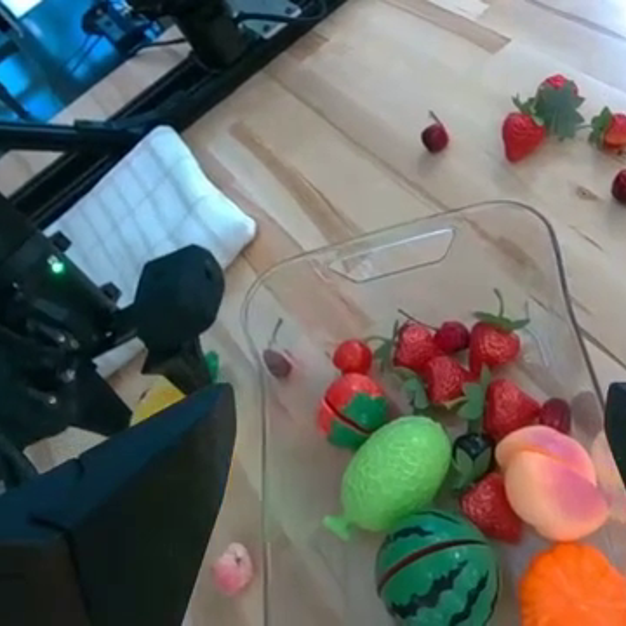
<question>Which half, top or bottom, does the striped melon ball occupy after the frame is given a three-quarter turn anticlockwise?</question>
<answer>bottom</answer>
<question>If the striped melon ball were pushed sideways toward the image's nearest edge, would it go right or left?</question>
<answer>right</answer>
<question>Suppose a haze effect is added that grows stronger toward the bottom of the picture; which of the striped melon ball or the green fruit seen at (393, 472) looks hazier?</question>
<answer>the striped melon ball</answer>
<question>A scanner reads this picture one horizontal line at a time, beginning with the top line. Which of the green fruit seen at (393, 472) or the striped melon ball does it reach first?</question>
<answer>the green fruit</answer>
